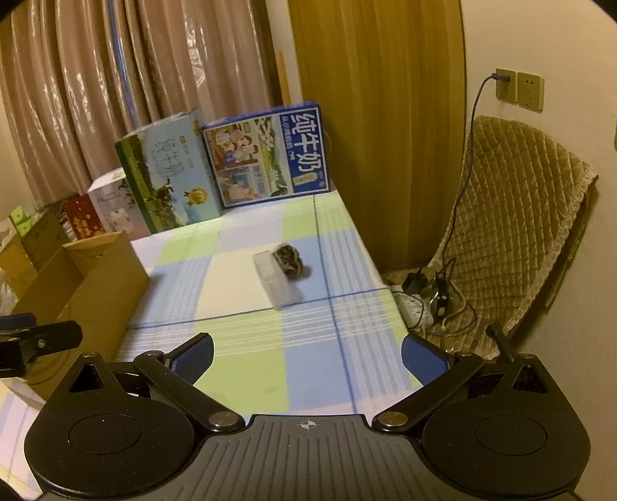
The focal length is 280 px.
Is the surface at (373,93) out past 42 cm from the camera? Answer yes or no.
Yes

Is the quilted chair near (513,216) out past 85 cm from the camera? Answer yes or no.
No

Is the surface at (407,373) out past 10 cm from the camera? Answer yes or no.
Yes

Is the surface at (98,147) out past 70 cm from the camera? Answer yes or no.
Yes

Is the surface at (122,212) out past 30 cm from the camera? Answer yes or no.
Yes

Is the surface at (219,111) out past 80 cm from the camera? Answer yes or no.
Yes

